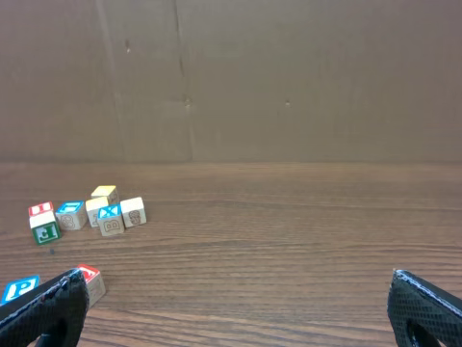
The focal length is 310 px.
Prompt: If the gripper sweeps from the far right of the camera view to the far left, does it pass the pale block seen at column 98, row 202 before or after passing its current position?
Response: after

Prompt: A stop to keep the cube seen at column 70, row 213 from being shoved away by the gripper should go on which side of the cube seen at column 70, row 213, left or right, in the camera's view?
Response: left

